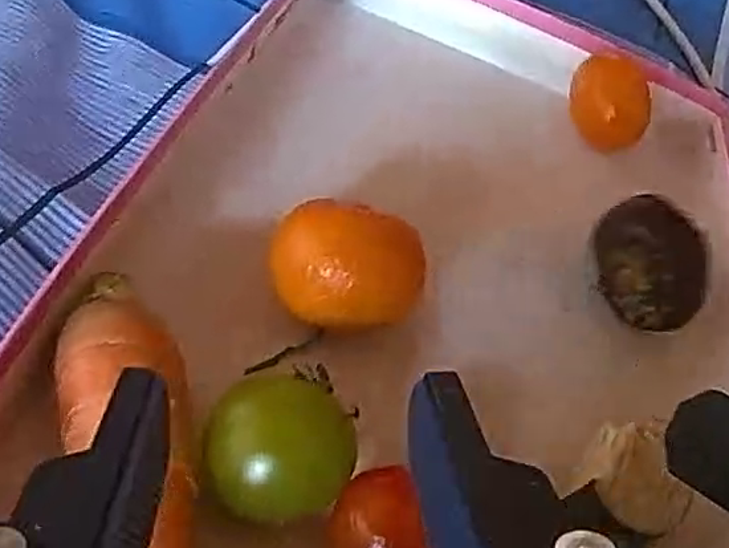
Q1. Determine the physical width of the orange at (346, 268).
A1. That'd be about 4 cm.

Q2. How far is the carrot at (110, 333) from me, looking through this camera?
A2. Maybe 17 cm.

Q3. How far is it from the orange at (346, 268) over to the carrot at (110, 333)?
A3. About 6 cm.

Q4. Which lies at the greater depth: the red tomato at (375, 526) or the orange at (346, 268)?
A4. The orange is further away.

